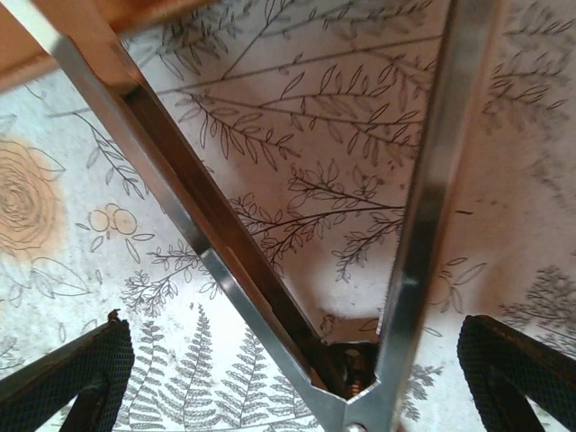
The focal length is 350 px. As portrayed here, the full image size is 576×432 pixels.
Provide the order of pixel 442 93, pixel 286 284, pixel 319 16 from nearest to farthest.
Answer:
pixel 442 93 < pixel 319 16 < pixel 286 284

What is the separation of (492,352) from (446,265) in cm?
2.9

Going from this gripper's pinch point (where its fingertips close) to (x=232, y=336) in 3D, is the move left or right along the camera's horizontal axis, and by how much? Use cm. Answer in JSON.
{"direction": "left", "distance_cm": 2.2}

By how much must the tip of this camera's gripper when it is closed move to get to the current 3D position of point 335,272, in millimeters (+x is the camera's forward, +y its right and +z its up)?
(15, 12, 15)

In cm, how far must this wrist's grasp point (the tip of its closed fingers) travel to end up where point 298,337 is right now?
0.8

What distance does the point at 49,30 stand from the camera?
7.5cm

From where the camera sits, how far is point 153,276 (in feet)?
0.409

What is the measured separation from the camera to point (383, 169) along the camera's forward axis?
101mm

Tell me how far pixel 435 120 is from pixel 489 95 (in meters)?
0.036

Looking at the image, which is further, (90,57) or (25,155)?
(25,155)

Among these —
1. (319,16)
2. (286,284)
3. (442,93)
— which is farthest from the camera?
(286,284)

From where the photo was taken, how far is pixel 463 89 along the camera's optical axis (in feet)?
0.210

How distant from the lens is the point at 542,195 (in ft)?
0.309

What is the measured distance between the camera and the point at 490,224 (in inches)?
3.88

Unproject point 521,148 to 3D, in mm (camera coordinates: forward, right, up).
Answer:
(92, 62, 19)

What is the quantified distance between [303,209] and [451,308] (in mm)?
54

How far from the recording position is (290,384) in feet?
0.407

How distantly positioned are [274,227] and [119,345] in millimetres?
54

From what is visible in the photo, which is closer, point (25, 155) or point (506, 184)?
point (506, 184)

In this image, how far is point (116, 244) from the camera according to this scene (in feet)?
0.408

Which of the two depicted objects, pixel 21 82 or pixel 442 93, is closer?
pixel 442 93

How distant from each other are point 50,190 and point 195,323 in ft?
0.232

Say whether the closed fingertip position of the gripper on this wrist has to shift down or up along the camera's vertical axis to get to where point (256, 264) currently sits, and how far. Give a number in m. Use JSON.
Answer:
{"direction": "up", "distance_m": 0.019}

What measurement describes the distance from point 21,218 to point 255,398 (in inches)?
4.34

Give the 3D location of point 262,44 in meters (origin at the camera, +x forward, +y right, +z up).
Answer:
(0.099, -0.008, 0.050)

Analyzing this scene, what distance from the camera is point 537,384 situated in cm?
6.7

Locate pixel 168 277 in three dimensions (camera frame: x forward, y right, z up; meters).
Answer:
(0.123, -0.043, -0.021)
